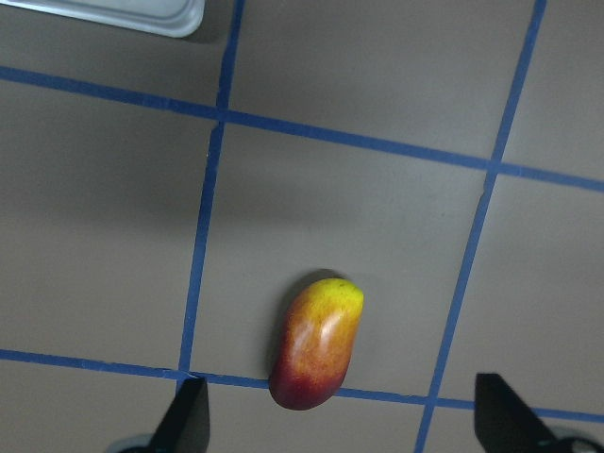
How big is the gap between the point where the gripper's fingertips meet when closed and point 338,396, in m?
0.264

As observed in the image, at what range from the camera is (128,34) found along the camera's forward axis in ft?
1.028

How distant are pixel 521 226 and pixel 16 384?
456 millimetres

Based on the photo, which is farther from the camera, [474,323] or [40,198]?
[474,323]

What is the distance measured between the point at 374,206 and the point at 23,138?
27.2cm

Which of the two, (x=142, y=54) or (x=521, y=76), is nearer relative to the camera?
(x=142, y=54)

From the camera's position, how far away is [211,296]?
0.367 metres

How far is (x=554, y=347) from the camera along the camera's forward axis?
1.364 feet

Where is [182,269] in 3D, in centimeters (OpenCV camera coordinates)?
(-10.0, 3.4, 35.9)

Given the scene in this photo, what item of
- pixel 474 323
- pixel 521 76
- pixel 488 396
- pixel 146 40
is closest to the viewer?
pixel 488 396

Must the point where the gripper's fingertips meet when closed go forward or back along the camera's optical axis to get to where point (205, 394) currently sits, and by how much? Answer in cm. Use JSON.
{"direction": "back", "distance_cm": 2.1}

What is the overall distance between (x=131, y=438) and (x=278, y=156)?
28.7 centimetres

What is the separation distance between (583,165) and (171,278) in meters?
0.358

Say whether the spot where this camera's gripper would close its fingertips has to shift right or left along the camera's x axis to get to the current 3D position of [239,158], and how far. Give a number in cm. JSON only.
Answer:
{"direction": "left", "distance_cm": 6.3}

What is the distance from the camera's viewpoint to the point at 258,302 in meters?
0.372

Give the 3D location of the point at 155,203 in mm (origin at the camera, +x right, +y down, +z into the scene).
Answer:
(-116, -19, 342)

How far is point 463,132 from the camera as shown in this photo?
0.351m

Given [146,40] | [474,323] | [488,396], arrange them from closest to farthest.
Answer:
1. [488,396]
2. [146,40]
3. [474,323]

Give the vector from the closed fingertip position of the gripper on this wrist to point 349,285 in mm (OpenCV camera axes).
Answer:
(25, -10, 205)

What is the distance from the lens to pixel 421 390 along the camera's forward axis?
0.413 meters

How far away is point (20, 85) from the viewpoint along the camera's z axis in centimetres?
31.6

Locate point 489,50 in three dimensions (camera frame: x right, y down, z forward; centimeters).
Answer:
(14.2, -13.7, 33.7)

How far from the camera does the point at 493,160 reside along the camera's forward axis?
36.0cm

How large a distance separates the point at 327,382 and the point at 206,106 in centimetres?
24.4

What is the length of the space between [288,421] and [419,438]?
132 mm

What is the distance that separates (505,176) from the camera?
365 mm

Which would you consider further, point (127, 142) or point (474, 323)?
point (474, 323)
